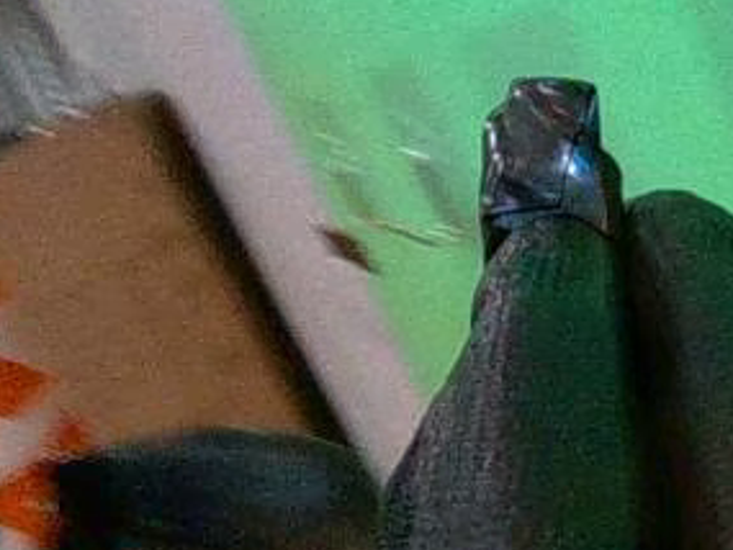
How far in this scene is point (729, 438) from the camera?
63 mm

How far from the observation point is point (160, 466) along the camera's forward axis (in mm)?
237

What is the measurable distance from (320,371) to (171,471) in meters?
0.696

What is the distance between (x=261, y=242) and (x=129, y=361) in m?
0.175

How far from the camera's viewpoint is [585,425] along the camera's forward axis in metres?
0.066

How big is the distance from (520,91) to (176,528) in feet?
0.521

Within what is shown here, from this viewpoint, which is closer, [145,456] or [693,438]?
[693,438]

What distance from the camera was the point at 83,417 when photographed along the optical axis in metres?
0.951

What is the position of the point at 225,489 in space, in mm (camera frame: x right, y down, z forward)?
(-28, 44, 230)

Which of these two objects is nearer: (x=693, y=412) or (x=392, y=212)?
(x=693, y=412)

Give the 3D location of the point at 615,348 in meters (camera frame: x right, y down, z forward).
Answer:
(0.018, 0.005, 0.074)

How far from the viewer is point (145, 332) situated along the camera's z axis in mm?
936

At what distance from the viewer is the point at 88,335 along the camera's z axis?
3.072 feet

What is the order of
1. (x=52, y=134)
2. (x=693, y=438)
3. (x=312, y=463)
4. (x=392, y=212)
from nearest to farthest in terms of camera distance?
(x=693, y=438)
(x=312, y=463)
(x=392, y=212)
(x=52, y=134)

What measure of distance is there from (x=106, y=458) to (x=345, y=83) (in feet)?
0.478

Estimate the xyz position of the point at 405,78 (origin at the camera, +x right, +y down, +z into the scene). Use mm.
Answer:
(10, -53, 275)

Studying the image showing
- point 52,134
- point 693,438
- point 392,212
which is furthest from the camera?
point 52,134

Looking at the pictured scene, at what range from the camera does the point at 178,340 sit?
937 millimetres

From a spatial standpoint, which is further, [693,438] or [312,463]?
[312,463]

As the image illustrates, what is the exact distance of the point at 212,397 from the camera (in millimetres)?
947

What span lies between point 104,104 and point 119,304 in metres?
0.171

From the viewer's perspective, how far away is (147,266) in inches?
36.38

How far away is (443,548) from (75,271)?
897 millimetres
